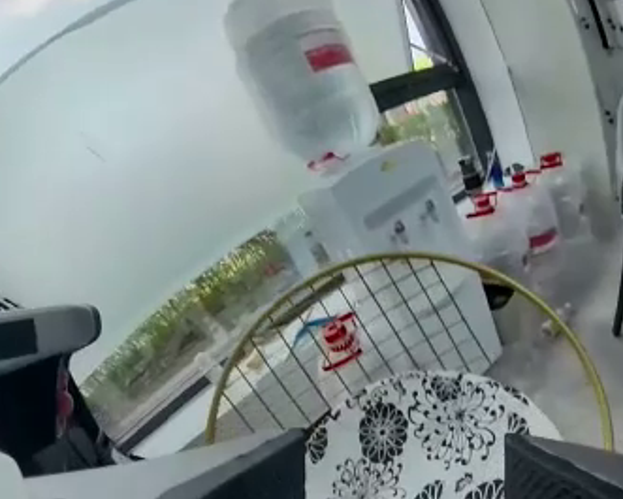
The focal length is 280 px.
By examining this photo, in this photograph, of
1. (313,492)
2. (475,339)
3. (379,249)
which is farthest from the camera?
(475,339)

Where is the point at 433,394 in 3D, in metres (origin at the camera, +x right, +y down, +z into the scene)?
(0.179, 0.224, 0.375)

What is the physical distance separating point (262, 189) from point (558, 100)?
4.603 feet

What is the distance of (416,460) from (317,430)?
16.1 cm

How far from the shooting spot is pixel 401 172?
63.6cm

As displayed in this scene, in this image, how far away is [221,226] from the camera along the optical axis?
1247 millimetres

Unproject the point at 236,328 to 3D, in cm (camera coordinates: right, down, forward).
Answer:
(-35.4, 35.0, 132.1)

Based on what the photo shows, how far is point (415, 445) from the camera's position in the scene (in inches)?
13.53

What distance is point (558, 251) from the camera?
3.232ft

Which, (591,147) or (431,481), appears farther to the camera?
(591,147)

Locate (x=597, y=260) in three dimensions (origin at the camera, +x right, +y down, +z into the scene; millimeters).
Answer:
(1275, -1, 883)

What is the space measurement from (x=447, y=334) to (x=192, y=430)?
990mm

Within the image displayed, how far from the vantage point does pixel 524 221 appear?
37.30 inches

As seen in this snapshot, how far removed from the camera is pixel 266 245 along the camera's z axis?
1311 millimetres

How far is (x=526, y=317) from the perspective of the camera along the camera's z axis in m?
0.838

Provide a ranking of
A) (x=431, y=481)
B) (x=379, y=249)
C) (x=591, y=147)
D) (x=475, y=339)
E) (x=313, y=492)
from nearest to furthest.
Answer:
1. (x=431, y=481)
2. (x=313, y=492)
3. (x=379, y=249)
4. (x=475, y=339)
5. (x=591, y=147)

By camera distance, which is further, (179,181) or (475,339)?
(179,181)

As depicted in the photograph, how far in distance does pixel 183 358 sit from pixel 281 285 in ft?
1.850

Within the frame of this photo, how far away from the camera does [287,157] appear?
128.1 cm

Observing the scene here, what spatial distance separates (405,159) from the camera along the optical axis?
636mm

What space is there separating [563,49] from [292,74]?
3.914 feet

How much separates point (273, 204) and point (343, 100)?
712mm

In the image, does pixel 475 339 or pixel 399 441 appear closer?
pixel 399 441
